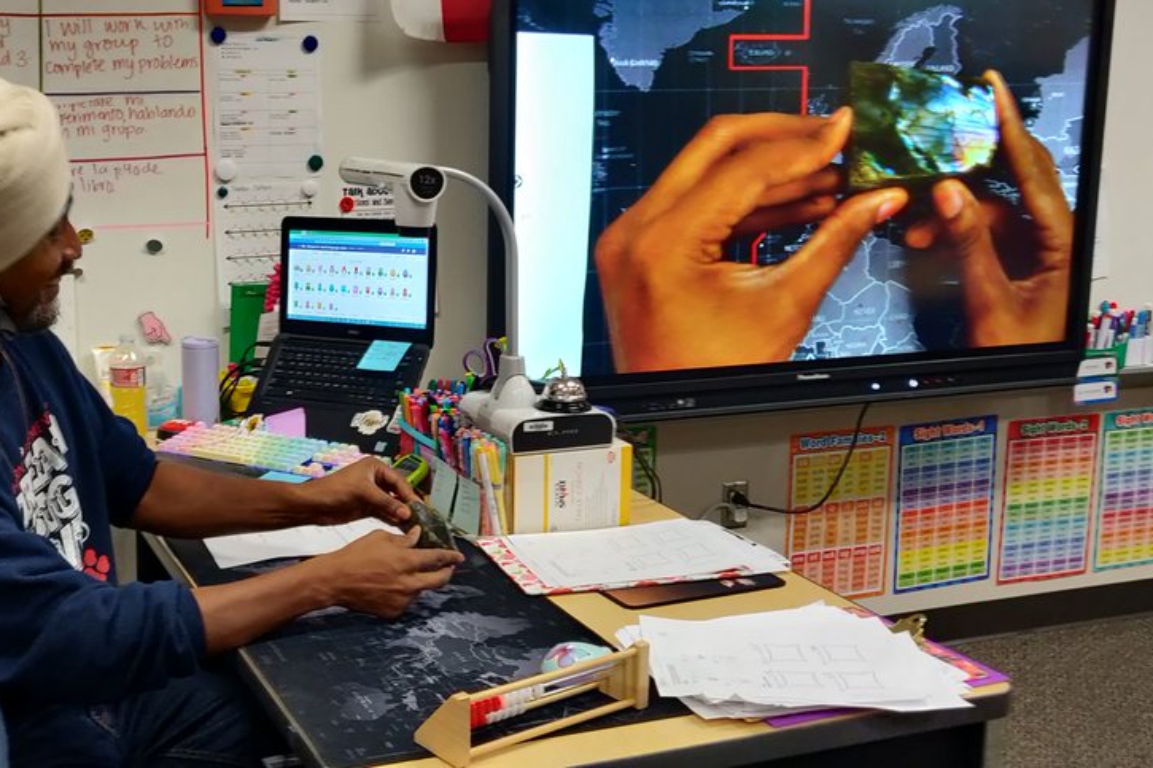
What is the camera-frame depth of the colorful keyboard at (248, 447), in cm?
234.0
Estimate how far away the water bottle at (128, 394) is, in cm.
257.6
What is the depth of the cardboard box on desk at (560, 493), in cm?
200.4
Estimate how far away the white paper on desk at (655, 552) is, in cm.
189.6
